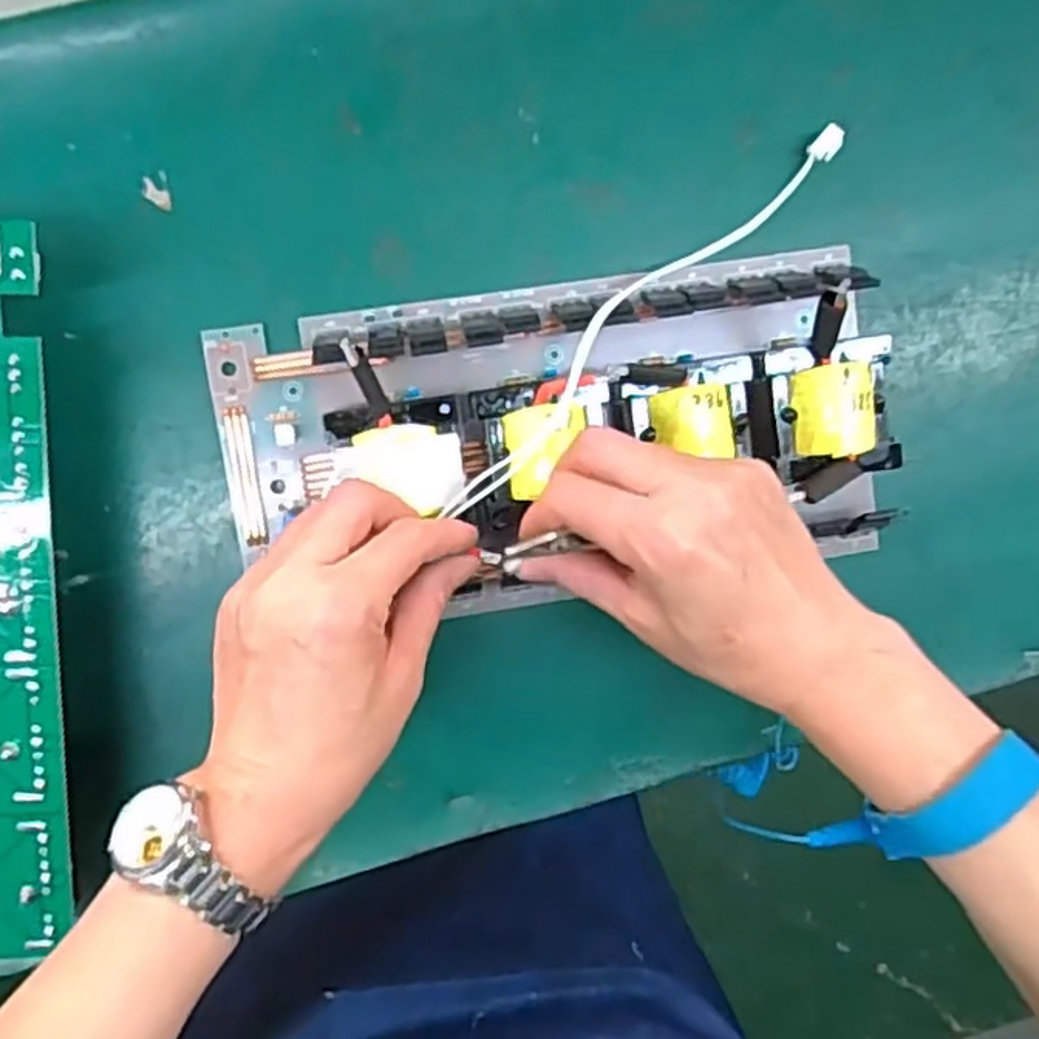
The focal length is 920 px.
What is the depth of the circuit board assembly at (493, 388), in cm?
39.3
